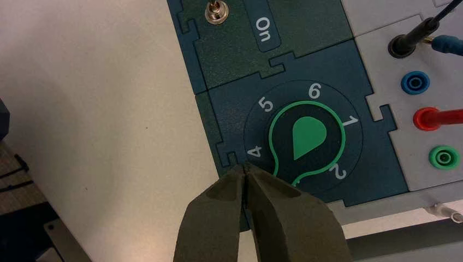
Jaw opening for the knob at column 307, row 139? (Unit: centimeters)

Probably around 4 centimeters.

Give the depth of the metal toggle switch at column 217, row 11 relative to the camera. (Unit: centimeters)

16 centimeters, roughly.

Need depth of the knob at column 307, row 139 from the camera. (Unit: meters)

Around 0.13 meters.

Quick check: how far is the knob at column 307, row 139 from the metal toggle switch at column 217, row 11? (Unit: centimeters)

That's roughly 10 centimeters.

